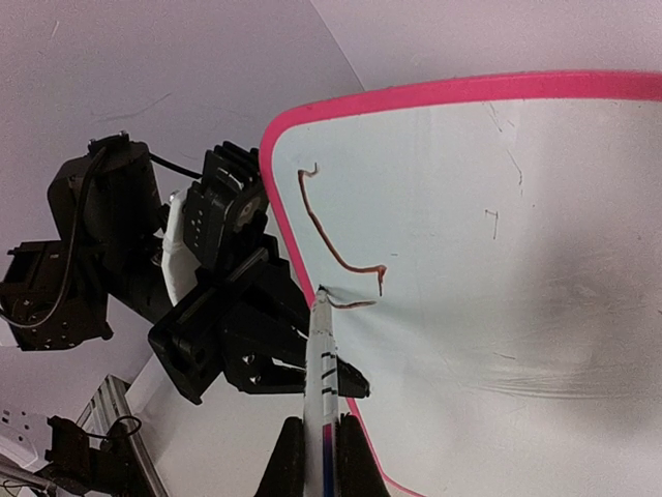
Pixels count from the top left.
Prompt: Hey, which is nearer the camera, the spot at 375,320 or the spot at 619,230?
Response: the spot at 619,230

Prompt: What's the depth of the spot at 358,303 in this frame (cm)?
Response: 14.1 cm

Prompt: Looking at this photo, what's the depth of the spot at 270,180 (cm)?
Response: 13.2 cm

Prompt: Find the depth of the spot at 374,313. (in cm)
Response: 13.8 cm

